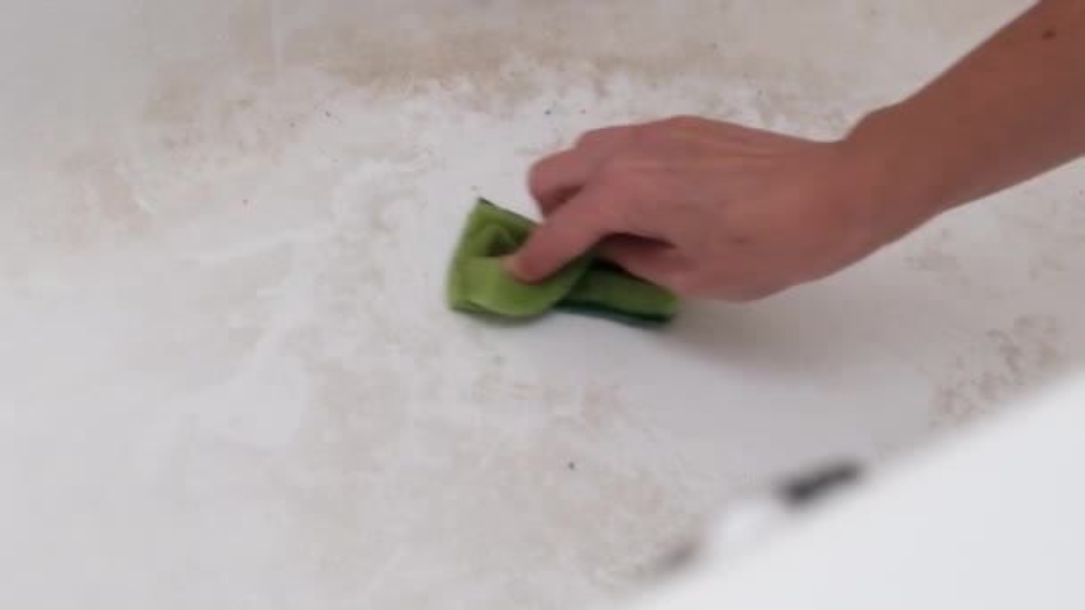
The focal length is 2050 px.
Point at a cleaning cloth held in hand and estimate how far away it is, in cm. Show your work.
Location: (546, 295)
Endpoints: (454, 255), (677, 313)
Span in the image = √((677 - 454)² + (313 - 255)²) = 230 px
True span ≈ 9.5 cm
Depth = focal length · true span / span in the image = 2050 · 9.5 / 230 = 84.7 cm
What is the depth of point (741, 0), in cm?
97.9
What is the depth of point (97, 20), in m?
0.867
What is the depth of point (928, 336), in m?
0.887
